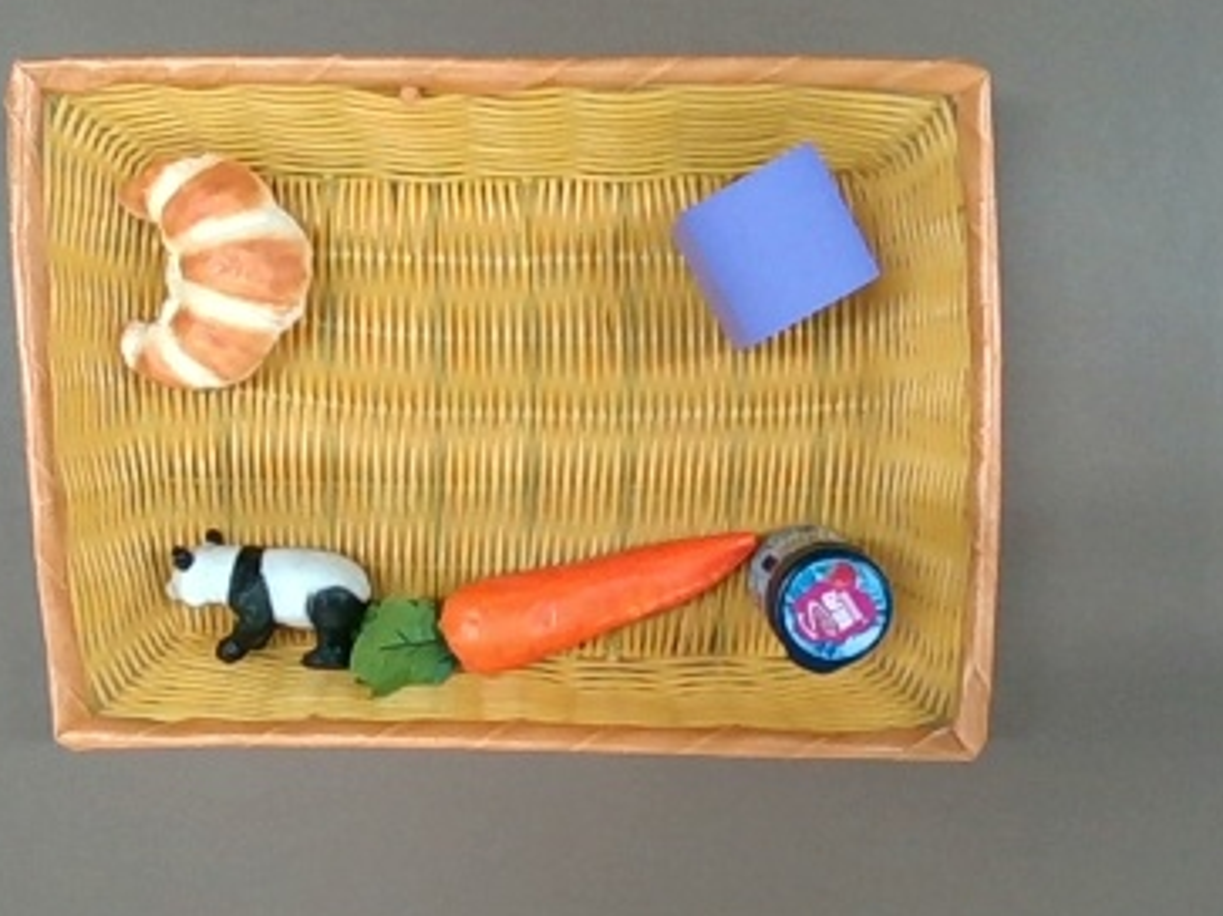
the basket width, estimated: 27.8 centimeters.
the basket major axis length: 39.8 centimeters.
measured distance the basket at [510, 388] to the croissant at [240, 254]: 13.1 centimeters.
